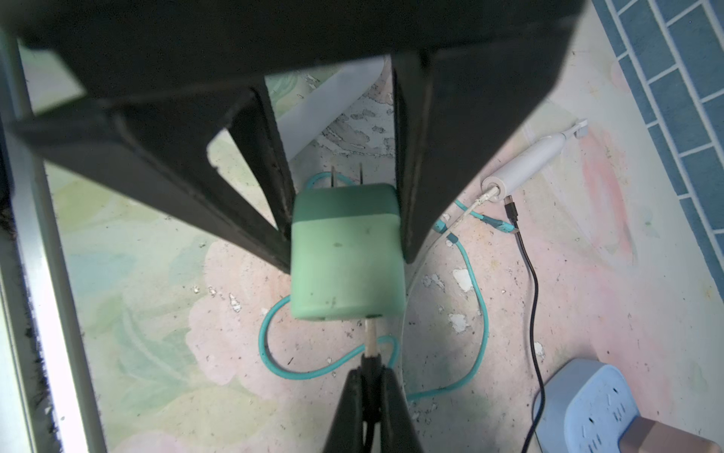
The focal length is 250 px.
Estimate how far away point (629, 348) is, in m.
0.288
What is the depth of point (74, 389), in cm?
12.8
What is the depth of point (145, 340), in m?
0.142
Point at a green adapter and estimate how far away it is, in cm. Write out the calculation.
Pixel: (348, 263)
Edge pixels: (291, 254), (401, 250)
Size in the image = √((401 - 291)² + (254 - 250)²) = 110 px
True size ≈ 3.7 cm
Depth = focal length × true size / size in the image = 250 × 3.7 / 110 = 8.4 cm
